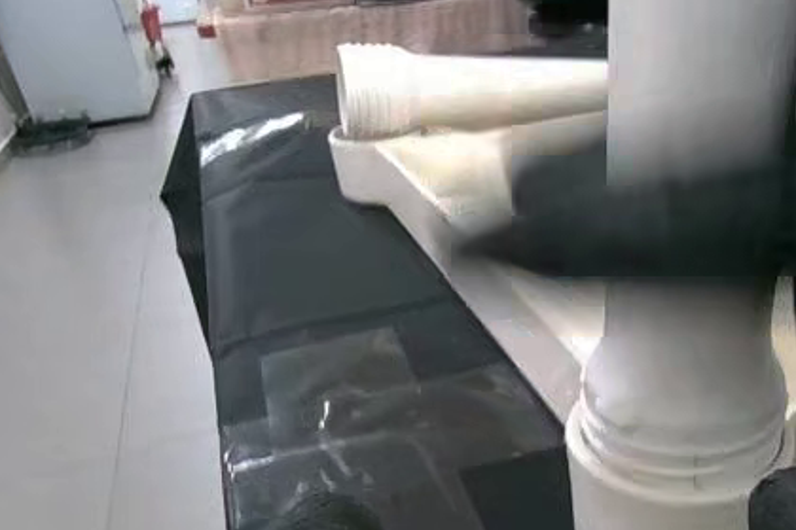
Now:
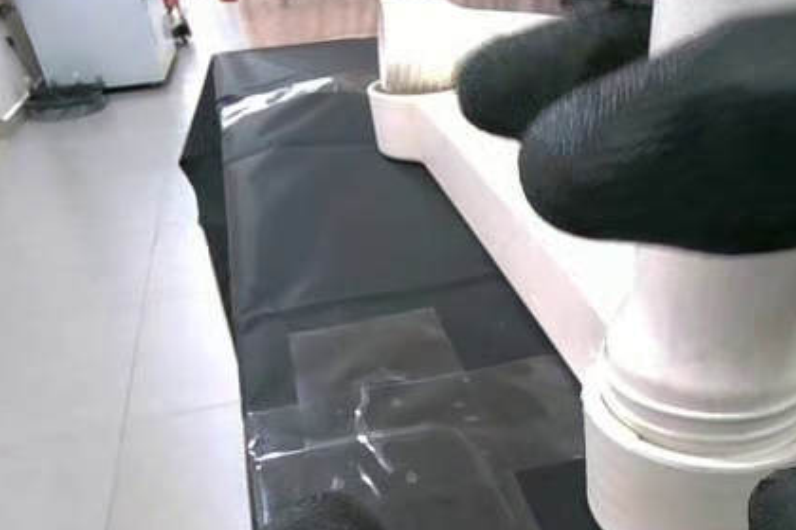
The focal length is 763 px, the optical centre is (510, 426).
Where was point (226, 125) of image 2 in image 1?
[205, 163]
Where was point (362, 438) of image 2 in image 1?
[325, 446]
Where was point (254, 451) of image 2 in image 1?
[229, 462]
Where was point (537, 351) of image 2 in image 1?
[485, 361]
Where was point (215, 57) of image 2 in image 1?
[193, 96]
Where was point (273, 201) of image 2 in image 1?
[247, 233]
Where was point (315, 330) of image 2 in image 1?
[284, 351]
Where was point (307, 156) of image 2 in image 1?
[280, 189]
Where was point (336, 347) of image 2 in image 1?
[303, 366]
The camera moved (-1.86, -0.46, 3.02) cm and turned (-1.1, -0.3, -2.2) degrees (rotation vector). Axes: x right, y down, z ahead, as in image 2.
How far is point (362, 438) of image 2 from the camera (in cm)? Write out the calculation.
Same point in image 1: (325, 446)
Lens distortion: small
Corrected for the turn = (325, 446) rotated by (1.1, 0.3, 2.2) degrees = (329, 424)
Parallax in x = 329 - 362 = -33 px
Pixels from centre = 329 - 510 = -181 px
Depth = (focal length * move right - pixels from centre * move ahead) / parallax = (763 * (-1.86) - (-181) * 3.02) / (-33) = (-1419.18 - (-546.62)) / (-33) = -872.56 / (-33) = 26.4 cm
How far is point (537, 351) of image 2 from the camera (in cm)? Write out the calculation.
Same point in image 1: (485, 361)
Lens distortion: small
Corrected for the turn = (485, 361) rotated by (1.1, 0.3, 2.2) degrees = (492, 345)
Parallax in x = 492 - 537 = -45 px
Pixels from centre = 492 - 510 = -18 px
Depth = (focal length * move right - pixels from centre * move ahead) / parallax = (763 * (-1.86) - (-18) * 3.02) / (-45) = (-1419.18 - (-54.36)) / (-45) = -1364.82 / (-45) = 30.3 cm
